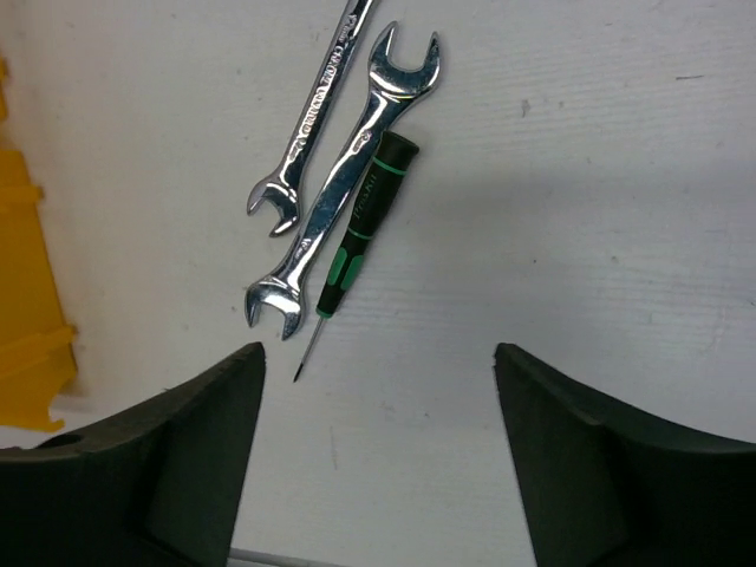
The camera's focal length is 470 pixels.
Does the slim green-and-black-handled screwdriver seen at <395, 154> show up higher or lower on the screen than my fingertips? higher
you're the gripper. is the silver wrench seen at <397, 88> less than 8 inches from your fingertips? yes
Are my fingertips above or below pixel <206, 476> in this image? above
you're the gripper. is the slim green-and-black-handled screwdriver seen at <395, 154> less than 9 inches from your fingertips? yes
